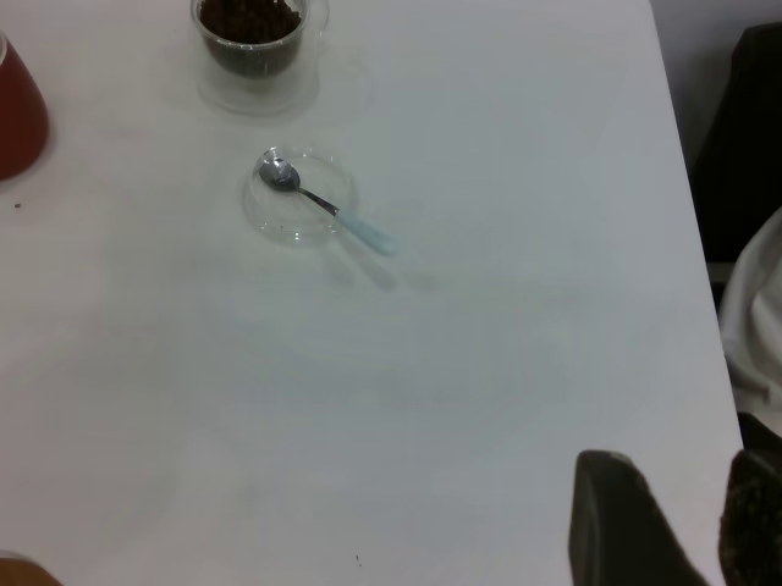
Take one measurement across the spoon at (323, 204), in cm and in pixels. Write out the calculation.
True span ≈ 13.0 cm
Opposite edges: (261, 163), (396, 252)
Span in the image = √((396 - 261)² + (252 - 163)²) = 162 px
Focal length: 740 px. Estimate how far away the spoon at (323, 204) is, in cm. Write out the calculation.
Distance = focal length × true span / span in the image = 740 × 13.0 / 162 = 59.4 cm
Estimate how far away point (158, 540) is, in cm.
43.8
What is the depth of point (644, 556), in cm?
9.0
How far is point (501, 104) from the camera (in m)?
0.64
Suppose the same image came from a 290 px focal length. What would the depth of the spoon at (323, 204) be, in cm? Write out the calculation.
Distance = focal length × true span / span in the image = 290 × 13.0 / 162 = 23.3 cm
